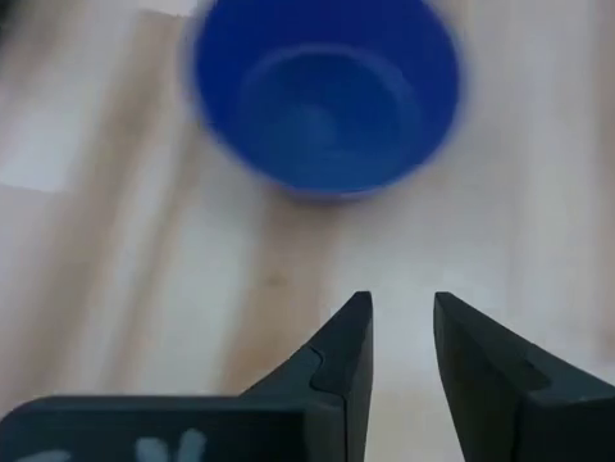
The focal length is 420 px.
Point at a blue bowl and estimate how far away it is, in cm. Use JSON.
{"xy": [328, 76], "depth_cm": 22.0}
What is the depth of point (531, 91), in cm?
24.1
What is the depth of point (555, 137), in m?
0.233
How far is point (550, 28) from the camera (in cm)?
25.8
